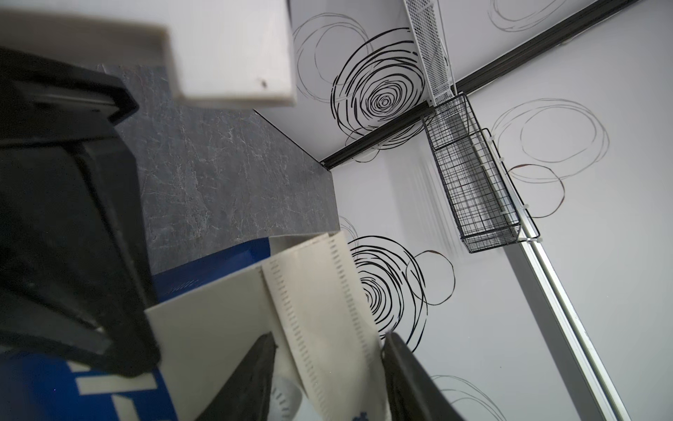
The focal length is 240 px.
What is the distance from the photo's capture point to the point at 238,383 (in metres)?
0.07

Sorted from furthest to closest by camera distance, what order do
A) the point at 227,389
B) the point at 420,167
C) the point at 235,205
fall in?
the point at 420,167 → the point at 235,205 → the point at 227,389

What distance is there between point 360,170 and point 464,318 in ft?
1.55

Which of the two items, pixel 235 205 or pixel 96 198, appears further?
pixel 235 205

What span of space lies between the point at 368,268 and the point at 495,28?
61.5cm

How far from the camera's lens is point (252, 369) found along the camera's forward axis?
0.07m

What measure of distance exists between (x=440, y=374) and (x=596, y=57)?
741 mm

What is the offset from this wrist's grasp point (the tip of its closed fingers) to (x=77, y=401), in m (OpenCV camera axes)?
(-0.103, 0.022, 0.000)

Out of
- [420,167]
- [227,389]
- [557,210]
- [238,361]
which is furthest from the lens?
[420,167]

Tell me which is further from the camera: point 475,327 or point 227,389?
point 475,327

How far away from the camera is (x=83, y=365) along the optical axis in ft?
0.28

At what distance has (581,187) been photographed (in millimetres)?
478

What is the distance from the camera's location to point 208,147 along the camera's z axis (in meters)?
0.39

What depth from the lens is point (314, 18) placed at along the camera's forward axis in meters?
0.46

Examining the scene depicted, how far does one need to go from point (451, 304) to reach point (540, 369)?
0.17 m

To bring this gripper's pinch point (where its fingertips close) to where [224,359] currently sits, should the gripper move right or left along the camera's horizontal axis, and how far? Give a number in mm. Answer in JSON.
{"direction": "left", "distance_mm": 40}

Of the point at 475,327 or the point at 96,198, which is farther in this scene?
the point at 475,327

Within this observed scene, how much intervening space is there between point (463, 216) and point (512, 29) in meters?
0.41

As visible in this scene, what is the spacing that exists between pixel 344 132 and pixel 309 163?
0.16 m

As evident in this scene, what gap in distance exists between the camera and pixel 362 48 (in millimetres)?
527

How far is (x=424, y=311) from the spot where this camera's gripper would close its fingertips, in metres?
0.56

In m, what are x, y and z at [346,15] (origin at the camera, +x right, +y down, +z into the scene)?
(0.034, -0.359, 0.467)

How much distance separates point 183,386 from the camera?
92mm

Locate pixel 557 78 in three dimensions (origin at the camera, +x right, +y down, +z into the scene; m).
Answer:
(0.534, -0.286, 0.552)

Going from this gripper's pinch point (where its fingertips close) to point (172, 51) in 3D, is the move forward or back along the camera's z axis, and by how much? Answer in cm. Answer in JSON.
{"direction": "back", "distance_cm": 4.7}

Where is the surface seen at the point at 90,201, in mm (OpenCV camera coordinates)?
(-73, -2, 72)

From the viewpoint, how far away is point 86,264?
70 mm
